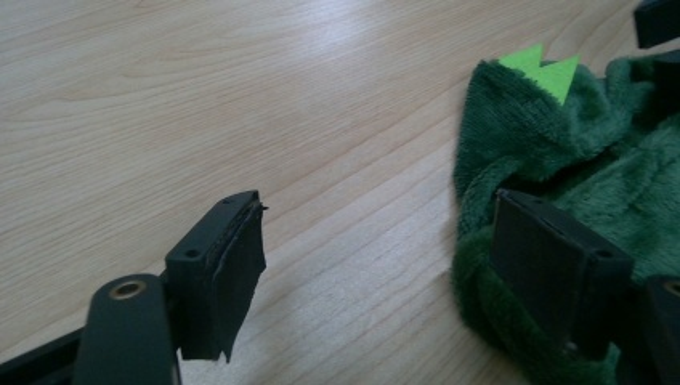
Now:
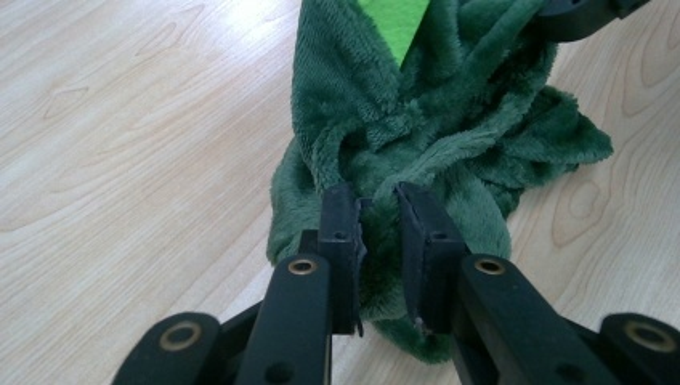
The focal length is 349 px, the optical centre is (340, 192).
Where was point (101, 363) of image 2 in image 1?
[121, 265]
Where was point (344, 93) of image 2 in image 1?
moved
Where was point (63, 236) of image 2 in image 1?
[120, 120]
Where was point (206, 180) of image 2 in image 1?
[289, 104]
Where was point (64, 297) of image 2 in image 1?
[102, 182]
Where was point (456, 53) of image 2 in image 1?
moved
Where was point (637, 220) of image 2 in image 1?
out of view
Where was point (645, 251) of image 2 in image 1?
out of view
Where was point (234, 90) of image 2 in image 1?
[341, 27]
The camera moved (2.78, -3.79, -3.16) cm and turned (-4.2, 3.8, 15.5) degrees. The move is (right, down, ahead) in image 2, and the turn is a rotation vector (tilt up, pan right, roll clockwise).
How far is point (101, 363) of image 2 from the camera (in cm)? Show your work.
Match in image 1: (121, 265)
Lens distortion: small
Corrected for the turn = (121, 265) rotated by (4.2, -3.8, -15.5) degrees = (117, 301)
Shift in y = 301 − 363 = -62 px
Pixels from centre = 301 − 192 = 109 px
Depth = (focal length × move down − pixels from centre × move ahead) ÷ shift = (349 × (-3.79) − 109 × (-3.16)) ÷ (-62) = (-1322.71 − (-344.44)) ÷ (-62) = -978.27 ÷ (-62) = 15.8 cm
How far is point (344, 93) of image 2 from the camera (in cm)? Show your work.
Match in image 1: it moved, so can't triangulate
Estimated depth ≈ 11.1 cm
